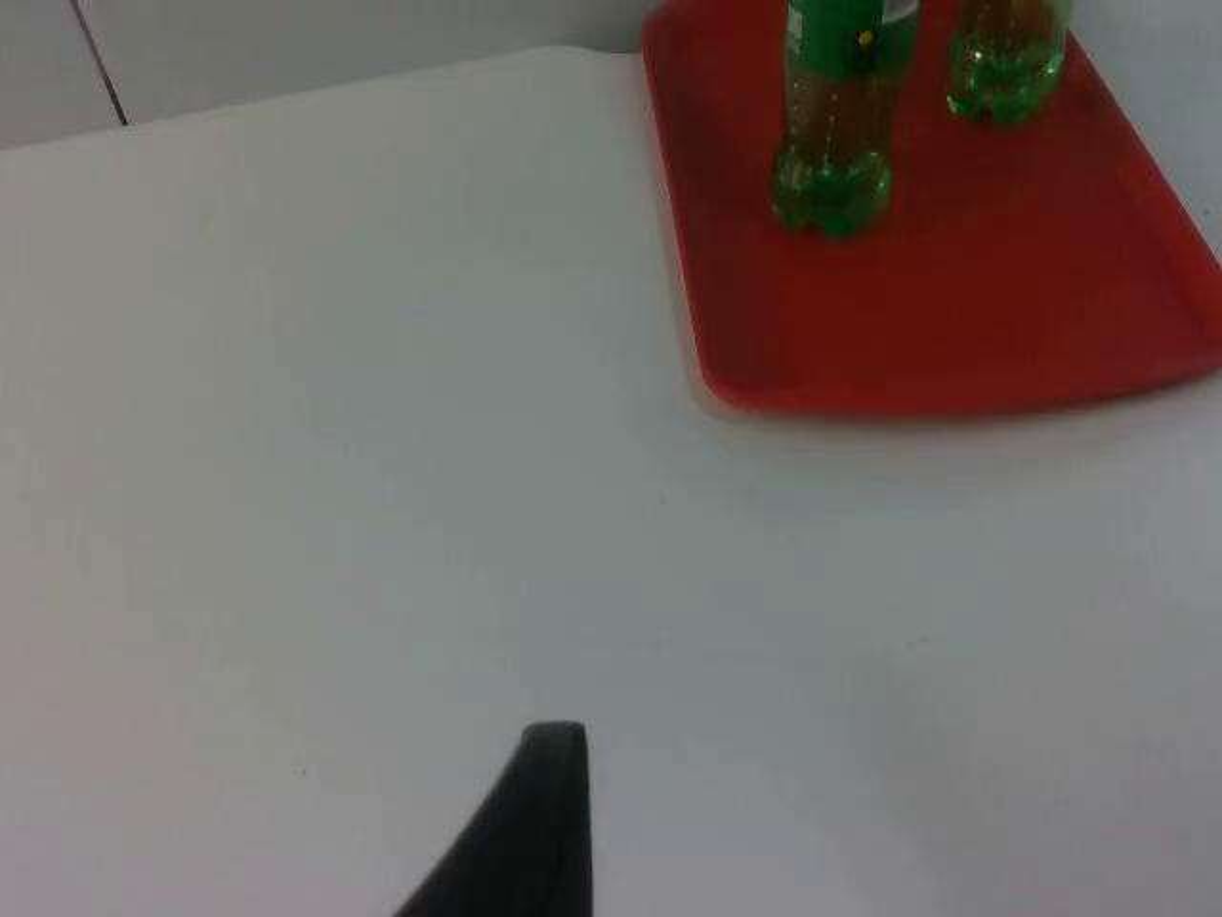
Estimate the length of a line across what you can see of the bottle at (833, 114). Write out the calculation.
Physical size ≈ 5.2 cm
Opposite edges: (784, 109), (893, 121)
Apparent size = √((893 - 784)² + (121 - 109)²) = 110 px
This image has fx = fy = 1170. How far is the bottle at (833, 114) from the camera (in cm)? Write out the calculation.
Distance = focal length · physical size / apparent size = 1170 · 5.2 / 110 = 55.3 cm
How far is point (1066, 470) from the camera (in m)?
0.51
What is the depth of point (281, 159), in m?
0.68
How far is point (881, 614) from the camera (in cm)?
46.6
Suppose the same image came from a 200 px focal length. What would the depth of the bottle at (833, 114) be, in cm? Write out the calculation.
Distance = focal length · physical size / apparent size = 200 · 5.2 / 110 = 9.5 cm
